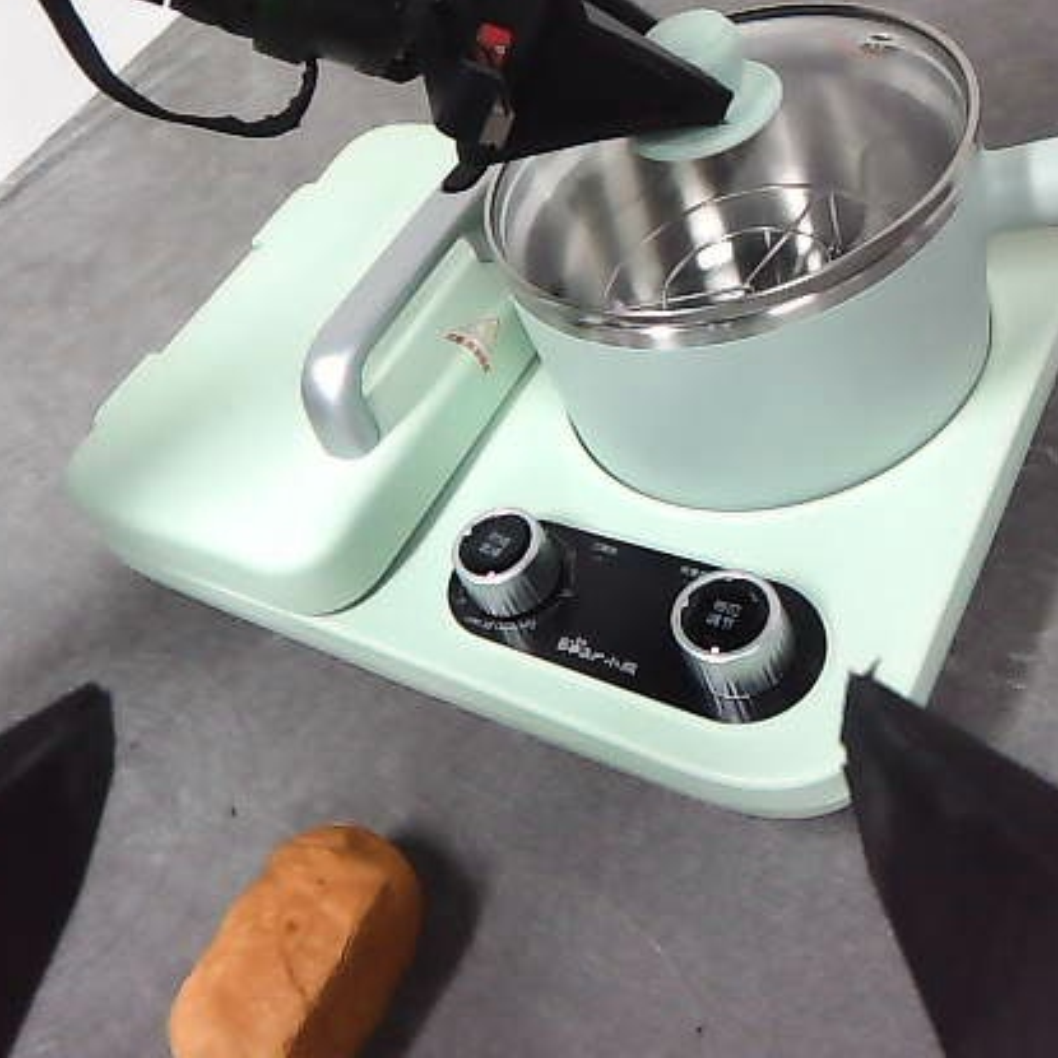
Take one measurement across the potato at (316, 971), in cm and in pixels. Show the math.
Real size: about 5.7 cm
Edge pixels: (227, 915), (383, 1013)
Size in pixels = sqrt((383 - 227)^2 + (1013 - 915)^2) = 184 px
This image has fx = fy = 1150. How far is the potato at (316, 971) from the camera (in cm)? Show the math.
Distance = focal length * real size / size in pixels = 1150 * 5.7 / 184 = 35.6 cm
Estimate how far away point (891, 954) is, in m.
0.332
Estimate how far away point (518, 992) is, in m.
0.364
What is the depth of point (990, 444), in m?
0.368
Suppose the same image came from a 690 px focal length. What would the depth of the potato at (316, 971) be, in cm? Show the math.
Distance = focal length * real size / size in pixels = 690 * 5.7 / 184 = 21.4 cm
